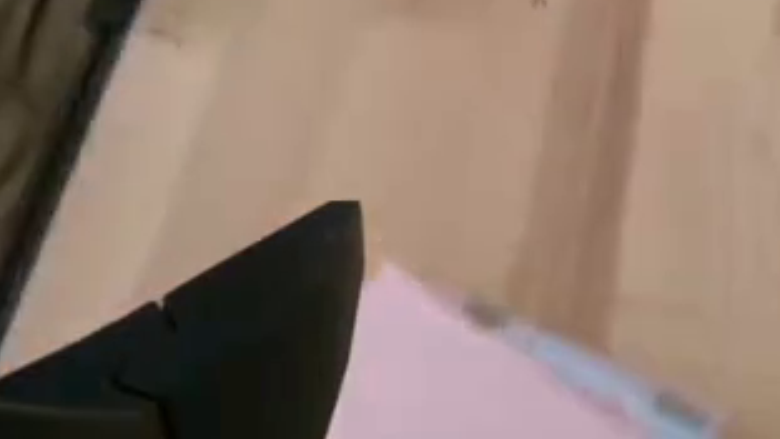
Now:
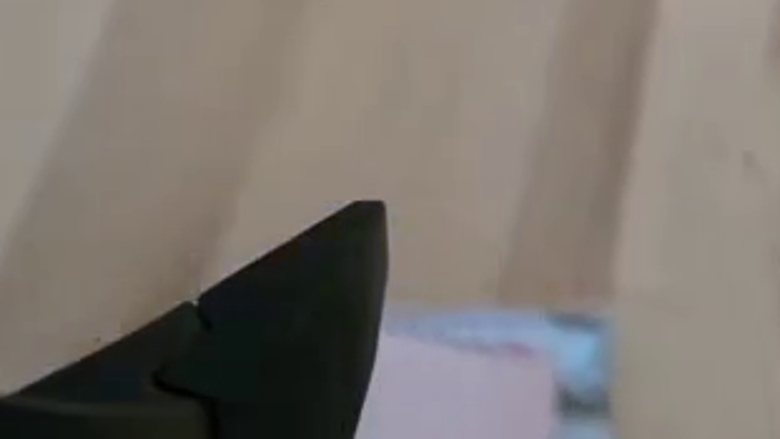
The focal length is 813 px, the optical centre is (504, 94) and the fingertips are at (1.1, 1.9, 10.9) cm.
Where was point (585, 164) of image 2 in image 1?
[587, 176]
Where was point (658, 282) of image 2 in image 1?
[670, 287]
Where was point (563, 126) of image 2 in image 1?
[562, 145]
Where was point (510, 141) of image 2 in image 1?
[514, 165]
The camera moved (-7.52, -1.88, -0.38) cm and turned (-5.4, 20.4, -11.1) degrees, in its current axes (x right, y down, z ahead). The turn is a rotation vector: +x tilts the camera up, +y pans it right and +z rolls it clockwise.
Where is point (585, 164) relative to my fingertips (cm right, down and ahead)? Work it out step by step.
Same point in image 1: (587, 176)
Lens distortion: small
Without the rotation = (587, 176) rotated by (5.4, -20.4, 11.1) degrees = (284, 86)
Shift in x = 284 − 585 = -301 px
Pixels from centre = 284 − 504 = -220 px
Depth = (focal length × move right − pixels from centre × move ahead) ÷ shift = (813 × (-7.52) − (-220) × (-0.38)) ÷ (-301) = (-6113.76 − 83.6) ÷ (-301) = -6197.36 ÷ (-301) = 20.6 cm
Right of the camera = (x − centre x) × depth ÷ focal length = (585 − 504) × 20.6 ÷ 813 = 2.1 cm
Down from the camera = (y − centre y) × depth ÷ focal length = (164 − 94) × 20.6 ÷ 813 = 1.8 cm
From the fingertips = (right, down, depth) − fingertips = (2.1, 1.8, 20.6) − (1.1, 1.9, 10.9) = (1.0, -0.1, 9.7) cm
Between the fingers? no
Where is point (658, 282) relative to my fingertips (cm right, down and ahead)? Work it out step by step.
Same point in image 1: (670, 287)
Lens distortion: small
Without the rotation = (670, 287) rotated by (5.4, -20.4, 11.1) degrees = (346, 207)
Shift in x = 346 − 658 = -312 px
Pixels from centre = 346 − 504 = -158 px
Depth = (focal length × move right − pixels from centre × move ahead) ÷ shift = (813 × (-7.52) − (-158) × (-0.38)) ÷ (-312) = (-6113.76 − 60.04) ÷ (-312) = -6173.8 ÷ (-312) = 19.8 cm
Right of the camera = (x − centre x) × depth ÷ focal length = (658 − 504) × 19.8 ÷ 813 = 3.8 cm
Down from the camera = (y − centre y) × depth ÷ focal length = (282 − 94) × 19.8 ÷ 813 = 4.6 cm
From the fingertips = (right, down, depth) − fingertips = (3.8, 4.6, 19.8) − (1.1, 1.9, 10.9) = (2.7, 2.7, 8.9) cm
Between the fingers? no
